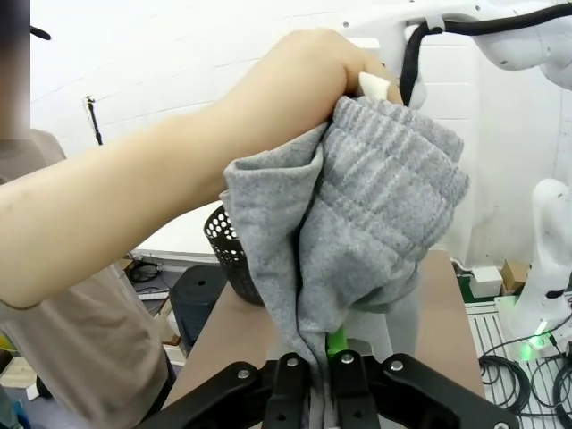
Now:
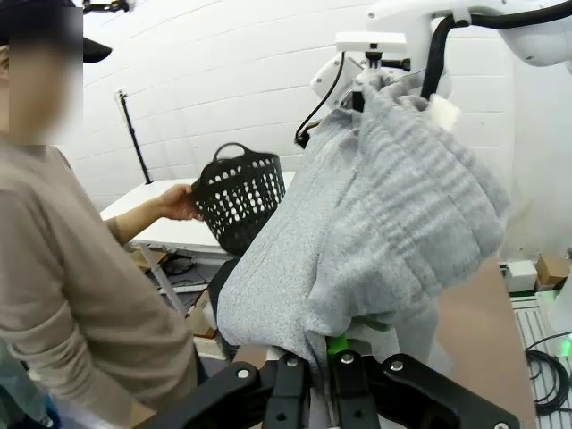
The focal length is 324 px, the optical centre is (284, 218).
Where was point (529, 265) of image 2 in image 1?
[494, 271]
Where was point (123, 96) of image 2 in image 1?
[91, 101]
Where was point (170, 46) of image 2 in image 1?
[138, 52]
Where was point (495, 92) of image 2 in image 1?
[459, 100]
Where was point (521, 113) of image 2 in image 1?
[486, 120]
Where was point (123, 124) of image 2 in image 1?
[91, 130]
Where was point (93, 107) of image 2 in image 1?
[62, 112]
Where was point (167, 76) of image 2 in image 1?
[134, 82]
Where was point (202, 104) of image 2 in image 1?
[168, 110]
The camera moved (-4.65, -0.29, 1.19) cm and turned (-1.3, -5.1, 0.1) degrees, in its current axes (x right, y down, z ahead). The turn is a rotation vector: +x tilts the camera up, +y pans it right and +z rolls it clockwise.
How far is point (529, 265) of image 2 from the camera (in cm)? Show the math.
In image 1: (494, 271)
Lens distortion: too large to triangulate
Estimated depth ≈ 132.4 cm
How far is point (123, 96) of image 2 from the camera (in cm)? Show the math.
In image 1: (91, 101)
Lens distortion: too large to triangulate
Estimated depth ≈ 153.9 cm
